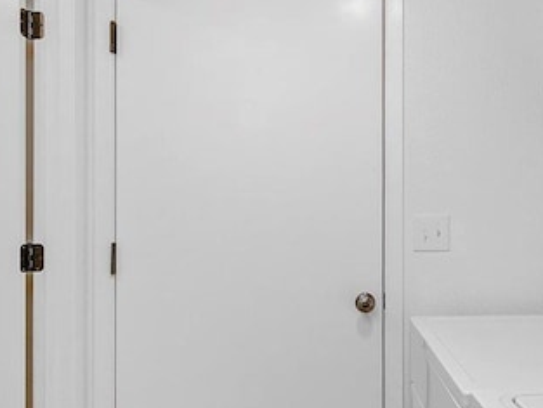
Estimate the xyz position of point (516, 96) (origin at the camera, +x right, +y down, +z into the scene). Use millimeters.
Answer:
(843, -371, 2032)

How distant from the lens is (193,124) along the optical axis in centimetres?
212

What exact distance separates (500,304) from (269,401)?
2.80ft

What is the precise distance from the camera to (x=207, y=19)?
2.13 meters

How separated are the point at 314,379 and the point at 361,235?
0.51 m

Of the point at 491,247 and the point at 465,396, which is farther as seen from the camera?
the point at 491,247

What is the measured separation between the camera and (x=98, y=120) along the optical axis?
84.1 inches

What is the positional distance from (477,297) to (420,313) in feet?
0.67

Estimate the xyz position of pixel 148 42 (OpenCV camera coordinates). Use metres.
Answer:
(-0.40, -0.53, 2.14)

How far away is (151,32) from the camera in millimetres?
2142

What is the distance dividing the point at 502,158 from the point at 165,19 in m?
1.23

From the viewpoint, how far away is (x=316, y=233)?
2062mm

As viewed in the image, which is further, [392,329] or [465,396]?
[392,329]

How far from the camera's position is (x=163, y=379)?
210cm

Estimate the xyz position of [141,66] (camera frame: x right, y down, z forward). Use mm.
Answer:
(-421, -453, 2138)

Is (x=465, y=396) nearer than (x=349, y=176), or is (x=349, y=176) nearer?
(x=465, y=396)

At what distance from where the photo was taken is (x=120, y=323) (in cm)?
212

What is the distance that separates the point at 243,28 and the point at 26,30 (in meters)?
0.65

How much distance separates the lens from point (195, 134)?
6.95 feet

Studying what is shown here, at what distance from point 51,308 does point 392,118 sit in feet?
4.08

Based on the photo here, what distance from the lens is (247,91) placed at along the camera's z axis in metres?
2.10
